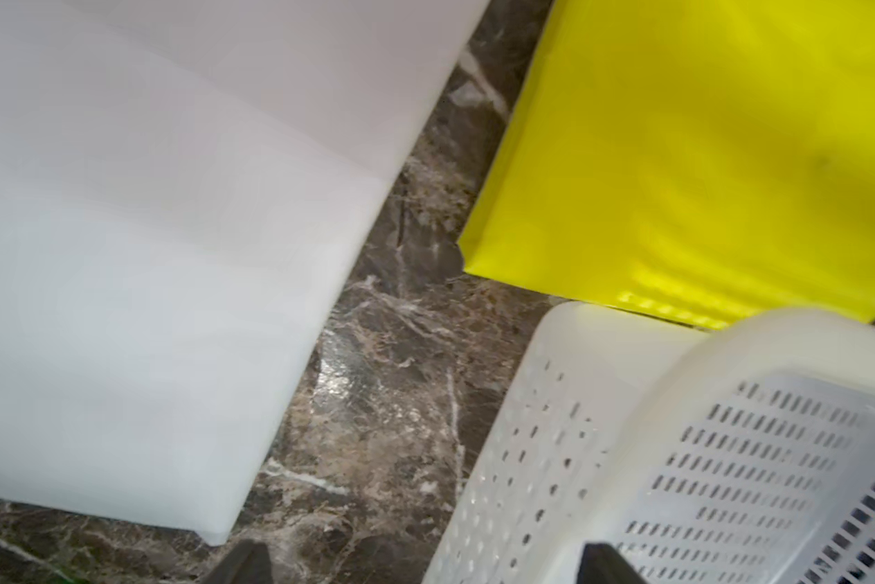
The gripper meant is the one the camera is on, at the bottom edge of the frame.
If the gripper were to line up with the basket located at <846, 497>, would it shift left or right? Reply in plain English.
Compared with the jaws, the basket located at <846, 497> is off to the right.
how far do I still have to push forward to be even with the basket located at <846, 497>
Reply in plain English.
The approach-axis offset between the TCP and the basket located at <846, 497> is 0.152 m.
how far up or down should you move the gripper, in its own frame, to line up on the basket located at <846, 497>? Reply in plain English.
The TCP, moving up or down in the gripper's own frame to center on the basket located at <846, 497>, needs to go 0.152 m down.
